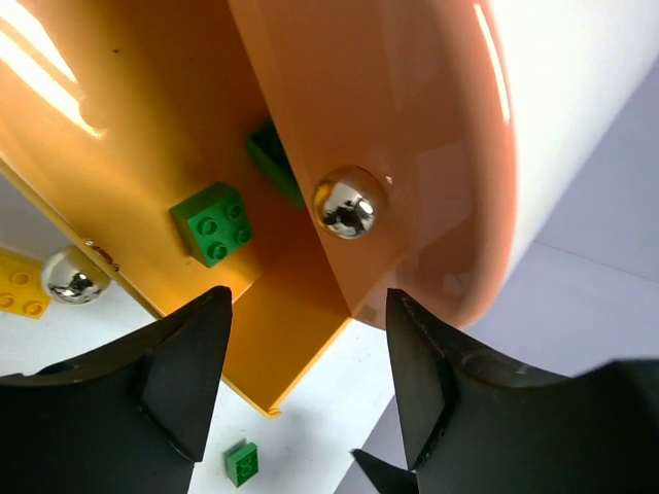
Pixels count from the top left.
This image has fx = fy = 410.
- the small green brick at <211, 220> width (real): 3.4 cm
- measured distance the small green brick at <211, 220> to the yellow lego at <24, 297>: 14.4 cm
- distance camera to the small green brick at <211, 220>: 20.1 cm
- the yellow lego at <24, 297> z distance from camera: 24.7 cm
